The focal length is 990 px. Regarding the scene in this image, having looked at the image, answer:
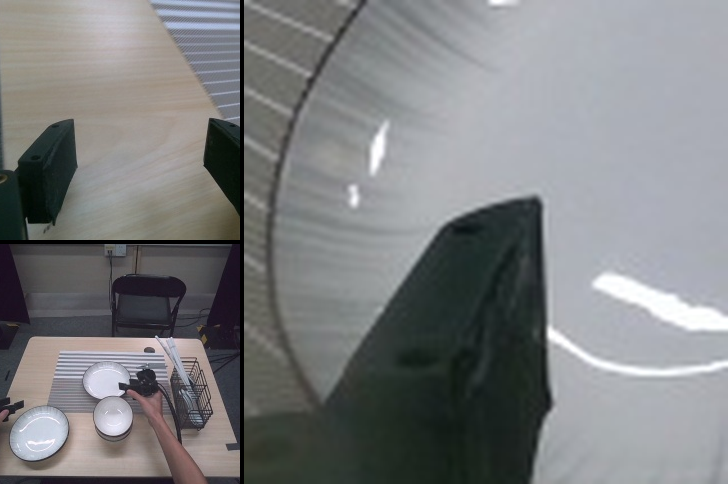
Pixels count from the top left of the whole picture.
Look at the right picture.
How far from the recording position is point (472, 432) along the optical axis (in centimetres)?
7.5

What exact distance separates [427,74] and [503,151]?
29mm

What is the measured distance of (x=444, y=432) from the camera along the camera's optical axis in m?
0.073

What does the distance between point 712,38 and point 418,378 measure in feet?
0.543

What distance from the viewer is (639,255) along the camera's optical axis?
0.195 m

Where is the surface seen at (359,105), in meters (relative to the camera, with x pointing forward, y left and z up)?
(0.233, 0.027, 0.031)

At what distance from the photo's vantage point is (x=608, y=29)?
23.2 cm

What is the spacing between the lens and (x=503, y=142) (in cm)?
22.8

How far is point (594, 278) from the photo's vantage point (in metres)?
0.198

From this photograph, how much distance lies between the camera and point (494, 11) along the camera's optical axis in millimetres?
245

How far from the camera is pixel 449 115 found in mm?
236

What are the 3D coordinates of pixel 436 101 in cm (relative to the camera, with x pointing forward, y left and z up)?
(23.8, 1.1, 3.3)

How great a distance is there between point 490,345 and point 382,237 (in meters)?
0.139

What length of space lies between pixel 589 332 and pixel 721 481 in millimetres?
49

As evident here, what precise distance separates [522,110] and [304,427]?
0.537 ft

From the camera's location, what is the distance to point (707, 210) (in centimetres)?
19.4

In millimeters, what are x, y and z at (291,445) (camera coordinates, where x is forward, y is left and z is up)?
(73, 13, -14)
